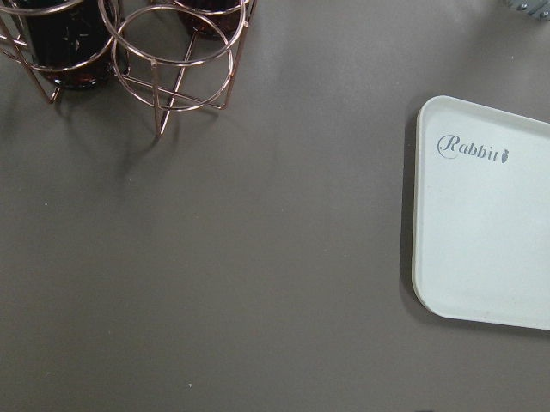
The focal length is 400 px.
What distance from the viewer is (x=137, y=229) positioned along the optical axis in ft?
1.05

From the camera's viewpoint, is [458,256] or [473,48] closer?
[458,256]

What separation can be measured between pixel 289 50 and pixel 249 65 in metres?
0.04

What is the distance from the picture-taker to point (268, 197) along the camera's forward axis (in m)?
0.35

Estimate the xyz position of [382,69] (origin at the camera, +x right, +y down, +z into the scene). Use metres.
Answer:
(0.111, -0.144, 0.413)

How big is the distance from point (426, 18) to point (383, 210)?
0.763 ft

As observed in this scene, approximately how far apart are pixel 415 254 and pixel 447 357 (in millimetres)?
98

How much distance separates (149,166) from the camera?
332mm

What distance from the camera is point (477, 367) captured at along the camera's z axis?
0.37m

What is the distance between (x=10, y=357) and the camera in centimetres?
27.9

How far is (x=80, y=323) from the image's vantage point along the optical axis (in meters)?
0.29

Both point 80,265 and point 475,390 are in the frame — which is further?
point 475,390

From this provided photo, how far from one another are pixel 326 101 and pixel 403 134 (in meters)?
0.09

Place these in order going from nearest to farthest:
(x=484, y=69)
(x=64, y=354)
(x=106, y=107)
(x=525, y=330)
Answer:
1. (x=64, y=354)
2. (x=106, y=107)
3. (x=525, y=330)
4. (x=484, y=69)

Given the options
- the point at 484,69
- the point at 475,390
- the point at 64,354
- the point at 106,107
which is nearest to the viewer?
the point at 64,354

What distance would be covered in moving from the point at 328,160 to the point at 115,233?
19.7 centimetres

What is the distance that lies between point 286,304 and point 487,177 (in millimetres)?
253

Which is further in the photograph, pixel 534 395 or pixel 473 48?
pixel 473 48

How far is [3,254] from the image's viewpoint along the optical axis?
0.957 feet

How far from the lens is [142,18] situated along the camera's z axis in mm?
358

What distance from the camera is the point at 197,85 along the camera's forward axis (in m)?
0.36

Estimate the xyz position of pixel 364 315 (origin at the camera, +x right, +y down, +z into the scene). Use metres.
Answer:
(0.079, 0.094, 0.351)

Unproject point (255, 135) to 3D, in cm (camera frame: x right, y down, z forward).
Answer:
(-1.8, -6.6, 36.2)
